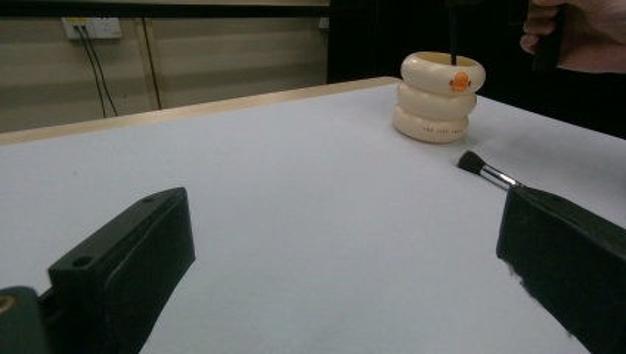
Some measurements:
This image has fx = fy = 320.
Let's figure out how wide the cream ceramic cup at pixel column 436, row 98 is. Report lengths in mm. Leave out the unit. 95
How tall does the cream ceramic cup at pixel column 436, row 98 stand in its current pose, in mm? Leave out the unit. 98
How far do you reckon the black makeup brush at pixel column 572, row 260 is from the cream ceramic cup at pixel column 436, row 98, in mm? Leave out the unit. 333
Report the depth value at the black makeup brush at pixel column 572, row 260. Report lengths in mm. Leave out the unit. 86
